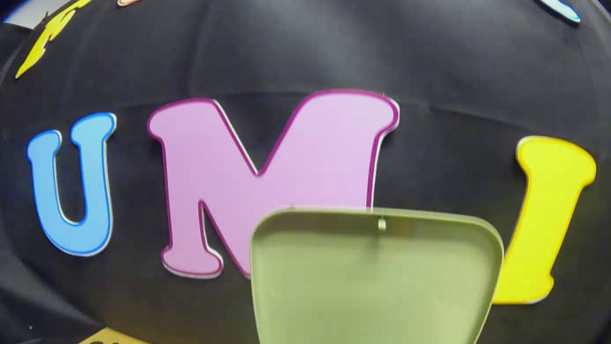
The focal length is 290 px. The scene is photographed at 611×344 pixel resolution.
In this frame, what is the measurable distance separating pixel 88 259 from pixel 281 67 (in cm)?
54.9

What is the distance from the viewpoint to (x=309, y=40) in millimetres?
341

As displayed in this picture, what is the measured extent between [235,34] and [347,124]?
225 mm

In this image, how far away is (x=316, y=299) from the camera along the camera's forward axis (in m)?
0.186

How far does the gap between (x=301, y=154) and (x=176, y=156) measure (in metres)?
0.182

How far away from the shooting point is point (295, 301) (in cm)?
18.9

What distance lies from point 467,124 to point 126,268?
61.4cm

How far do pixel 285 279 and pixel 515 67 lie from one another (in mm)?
411

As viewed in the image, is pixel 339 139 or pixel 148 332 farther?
pixel 148 332

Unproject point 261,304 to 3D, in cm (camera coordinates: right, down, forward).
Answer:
(-3.6, 11.3, 19.4)

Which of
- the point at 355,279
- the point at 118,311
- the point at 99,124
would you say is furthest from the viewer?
the point at 118,311

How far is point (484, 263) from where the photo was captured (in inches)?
6.37

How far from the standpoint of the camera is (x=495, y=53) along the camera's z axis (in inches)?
11.50

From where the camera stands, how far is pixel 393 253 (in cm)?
17.5

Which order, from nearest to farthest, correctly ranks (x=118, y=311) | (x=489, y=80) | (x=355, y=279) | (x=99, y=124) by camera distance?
(x=355, y=279) < (x=489, y=80) < (x=99, y=124) < (x=118, y=311)

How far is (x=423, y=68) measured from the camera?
317 mm

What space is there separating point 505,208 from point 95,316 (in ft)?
3.097

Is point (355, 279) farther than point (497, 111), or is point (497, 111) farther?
point (497, 111)

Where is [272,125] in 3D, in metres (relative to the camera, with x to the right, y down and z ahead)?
(-0.041, -0.068, 0.356)

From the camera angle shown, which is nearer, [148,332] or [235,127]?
[235,127]

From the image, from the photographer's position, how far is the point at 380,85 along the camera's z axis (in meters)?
0.329

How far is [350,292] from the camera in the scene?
182 mm

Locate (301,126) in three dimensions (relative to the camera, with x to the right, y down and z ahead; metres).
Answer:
(-0.005, -0.064, 0.348)
